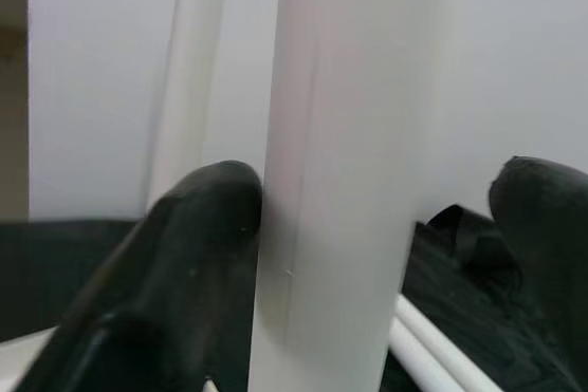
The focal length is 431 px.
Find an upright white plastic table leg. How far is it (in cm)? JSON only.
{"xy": [349, 158], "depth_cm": 8.2}
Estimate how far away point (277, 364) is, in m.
0.10
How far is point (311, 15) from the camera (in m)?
0.08
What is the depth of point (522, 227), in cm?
8.5
